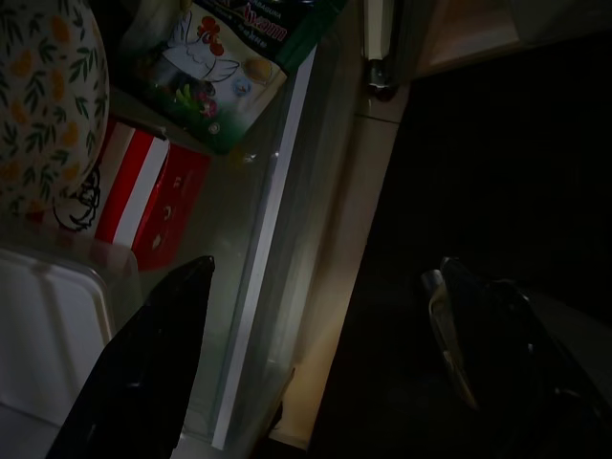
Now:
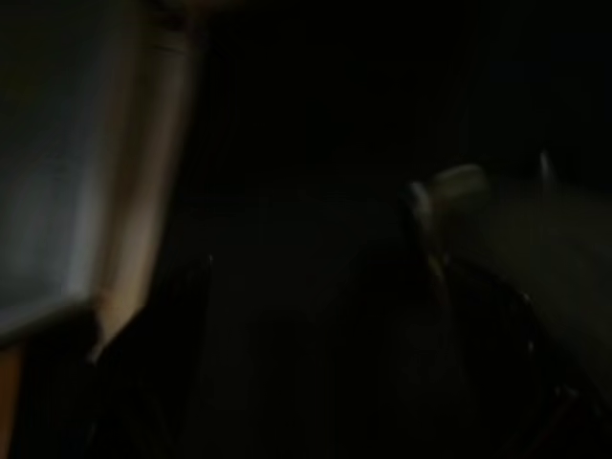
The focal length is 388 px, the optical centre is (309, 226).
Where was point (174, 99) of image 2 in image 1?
[358, 189]
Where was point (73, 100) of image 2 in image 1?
[297, 207]
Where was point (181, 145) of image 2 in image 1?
[367, 236]
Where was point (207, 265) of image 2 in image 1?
on the gripper
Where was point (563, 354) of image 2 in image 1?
on the gripper
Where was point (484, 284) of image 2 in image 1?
on the gripper
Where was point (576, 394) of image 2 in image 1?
on the gripper
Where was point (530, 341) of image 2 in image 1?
on the gripper
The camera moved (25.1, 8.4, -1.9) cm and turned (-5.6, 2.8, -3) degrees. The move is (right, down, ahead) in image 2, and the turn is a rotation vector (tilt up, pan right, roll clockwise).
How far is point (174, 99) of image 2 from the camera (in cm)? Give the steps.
In image 1: (358, 189)
Lens distortion: small
With the camera's turn undone = (358, 189) rotated by (5.6, -2.8, 3) degrees = (342, 153)
Shift in x = 342 - 174 = 168 px
Pixels from centre = 342 - 309 = 33 px
Depth = (focal length · move right - pixels from centre · move ahead) / shift = (388 · 25.1 - 33 · (-1.9)) / 168 = (9738.8 - (-62.7)) / 168 = 9801.5 / 168 = 58.3 cm
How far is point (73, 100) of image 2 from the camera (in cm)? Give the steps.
In image 1: (297, 207)
Lens distortion: small
With the camera's turn undone = (297, 207) rotated by (5.6, -2.8, 3) degrees = (280, 167)
Shift in x = 280 - 73 = 207 px
Pixels from centre = 280 - 309 = -29 px
Depth = (focal length · move right - pixels from centre · move ahead) / shift = (388 · 25.1 - (-29) · (-1.9)) / 207 = (9738.8 - 55.1) / 207 = 9683.7 / 207 = 46.8 cm
